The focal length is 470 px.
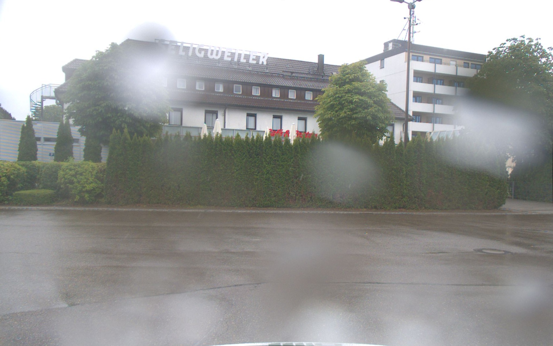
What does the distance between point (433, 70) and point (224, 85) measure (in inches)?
1554

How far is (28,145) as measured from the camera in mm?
29094

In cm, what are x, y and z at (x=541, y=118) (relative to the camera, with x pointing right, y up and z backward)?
(1353, 256, -2419)

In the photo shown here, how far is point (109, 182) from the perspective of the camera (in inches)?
757

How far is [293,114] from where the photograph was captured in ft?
147

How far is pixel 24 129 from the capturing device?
2928 centimetres

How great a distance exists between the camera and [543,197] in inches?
982

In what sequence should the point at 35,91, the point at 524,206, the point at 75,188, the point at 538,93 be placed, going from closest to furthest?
the point at 75,188 → the point at 524,206 → the point at 538,93 → the point at 35,91

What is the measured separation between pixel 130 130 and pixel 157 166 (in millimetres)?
4599

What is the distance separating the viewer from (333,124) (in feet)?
73.2

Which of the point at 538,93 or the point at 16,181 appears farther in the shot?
the point at 538,93

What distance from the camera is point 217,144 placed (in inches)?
769

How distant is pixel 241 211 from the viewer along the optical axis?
18335 mm

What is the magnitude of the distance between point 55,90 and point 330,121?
81.2ft

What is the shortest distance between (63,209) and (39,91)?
1070 inches

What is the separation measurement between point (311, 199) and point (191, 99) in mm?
23915

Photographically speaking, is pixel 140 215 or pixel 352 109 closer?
pixel 140 215

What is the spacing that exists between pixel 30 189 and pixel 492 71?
24476 millimetres

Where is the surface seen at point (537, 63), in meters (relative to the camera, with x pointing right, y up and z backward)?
(13.06, 5.15, -23.67)

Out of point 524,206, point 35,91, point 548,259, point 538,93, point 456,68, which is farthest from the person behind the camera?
point 456,68

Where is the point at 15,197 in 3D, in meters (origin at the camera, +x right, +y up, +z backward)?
(-10.70, -1.07, -18.76)

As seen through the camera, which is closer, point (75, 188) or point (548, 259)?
point (548, 259)

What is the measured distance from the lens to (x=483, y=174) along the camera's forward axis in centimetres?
2019
